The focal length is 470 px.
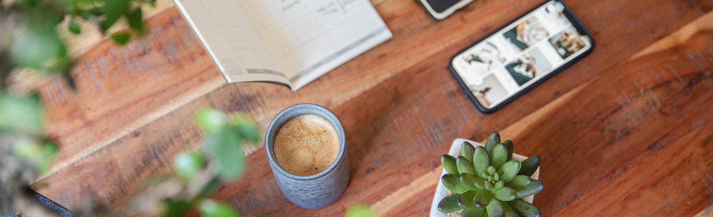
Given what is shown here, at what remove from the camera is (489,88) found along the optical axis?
743mm

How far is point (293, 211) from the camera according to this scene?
0.71 meters

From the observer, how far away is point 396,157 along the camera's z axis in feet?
2.38

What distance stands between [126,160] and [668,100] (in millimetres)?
858

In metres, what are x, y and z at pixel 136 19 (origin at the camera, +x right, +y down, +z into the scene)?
(-0.18, -0.07, 0.38)

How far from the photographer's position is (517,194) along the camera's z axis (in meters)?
0.56

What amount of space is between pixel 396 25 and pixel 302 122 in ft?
0.88

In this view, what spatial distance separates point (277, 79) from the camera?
2.29 ft

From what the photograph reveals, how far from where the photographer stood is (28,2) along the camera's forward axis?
0.30 metres

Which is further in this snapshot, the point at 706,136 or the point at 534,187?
the point at 706,136

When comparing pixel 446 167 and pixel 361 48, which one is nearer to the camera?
pixel 446 167

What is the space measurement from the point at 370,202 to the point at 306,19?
319mm

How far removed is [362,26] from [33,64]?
1.80ft

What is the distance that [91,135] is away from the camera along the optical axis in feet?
2.40

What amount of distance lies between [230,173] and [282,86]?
45 centimetres

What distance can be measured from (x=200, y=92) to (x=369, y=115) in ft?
0.90

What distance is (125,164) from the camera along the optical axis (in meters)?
0.72

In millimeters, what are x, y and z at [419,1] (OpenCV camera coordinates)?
(106, -182, 792)

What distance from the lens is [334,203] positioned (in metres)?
0.70

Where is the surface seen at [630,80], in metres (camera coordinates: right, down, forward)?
(0.44, -0.05, 0.76)

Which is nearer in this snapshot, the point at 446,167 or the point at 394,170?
the point at 446,167
